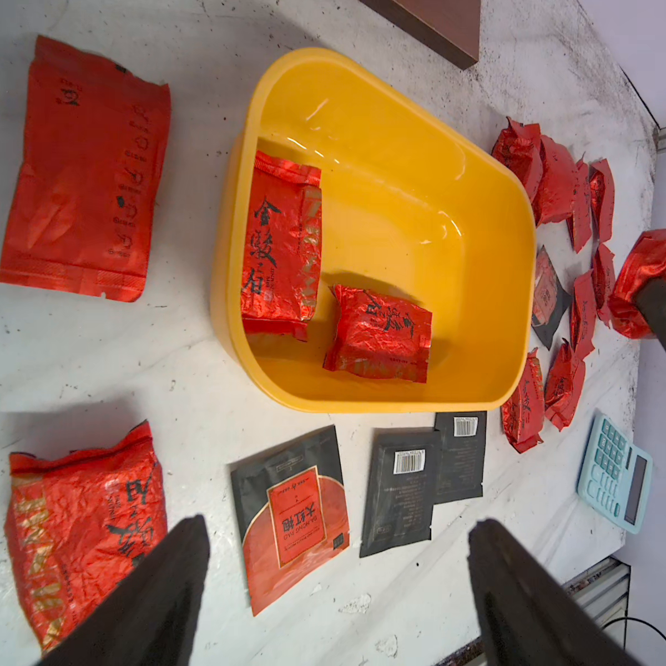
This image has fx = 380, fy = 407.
**Question:** i need to know: does the red pouch seen at (95, 130) go farther from the camera or closer to the camera when it's moved to the yellow box seen at (428, 218)?
**Answer:** farther

**Question:** In which horizontal direction must the red pouch seen at (95, 130) be translated to be centred in the frame?
**Answer:** right

**Question:** Suppose the gripper doesn't move. Would the yellow box seen at (428, 218) need to move left to come in line with it? (Y/N)
**Answer:** Y

